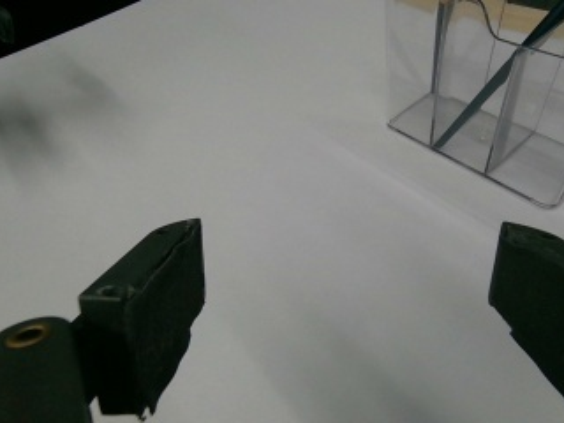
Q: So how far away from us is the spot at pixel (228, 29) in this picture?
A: 0.448 metres
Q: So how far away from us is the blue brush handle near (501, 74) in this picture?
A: 0.181 metres
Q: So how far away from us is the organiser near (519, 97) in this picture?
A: 0.181 metres
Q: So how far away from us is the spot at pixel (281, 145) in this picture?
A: 0.290 metres
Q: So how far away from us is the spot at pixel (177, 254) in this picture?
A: 0.080 metres
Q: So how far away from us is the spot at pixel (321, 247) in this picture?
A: 0.222 metres
